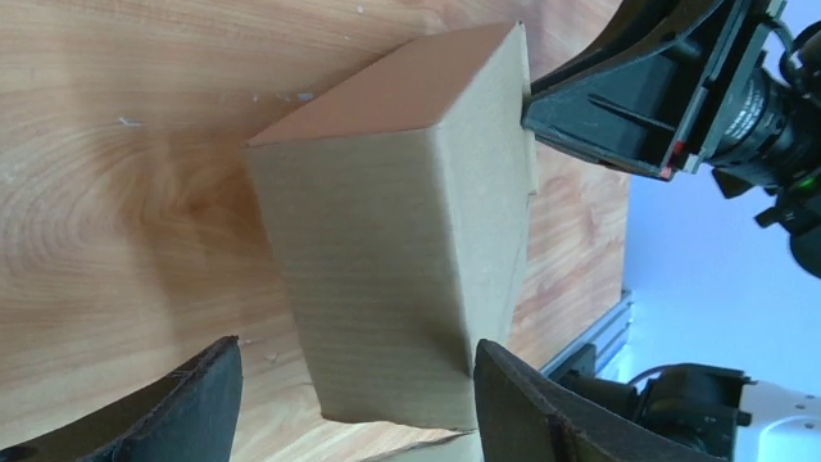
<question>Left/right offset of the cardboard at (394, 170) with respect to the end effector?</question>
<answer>Right by 9mm</answer>
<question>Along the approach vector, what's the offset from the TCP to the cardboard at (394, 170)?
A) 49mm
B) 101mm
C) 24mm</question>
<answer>C) 24mm</answer>
